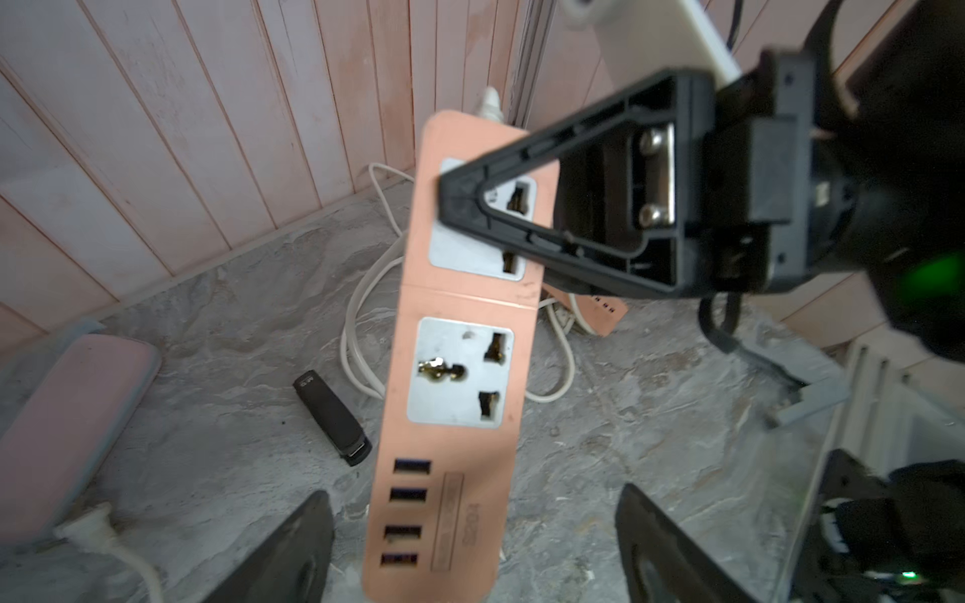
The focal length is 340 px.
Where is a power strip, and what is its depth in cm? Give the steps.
Position in the image: (460, 313)
Opposite edges: (391, 353), (528, 373)
Size in pixels = √((528 - 391)² + (373 - 353)²) = 138 px
Physical size ≈ 4.6 cm
Distance from the camera = focal length · physical size / size in pixels = 340 · 4.6 / 138 = 11.3 cm
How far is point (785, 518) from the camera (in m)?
0.38
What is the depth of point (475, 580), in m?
0.12
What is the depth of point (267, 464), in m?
0.34
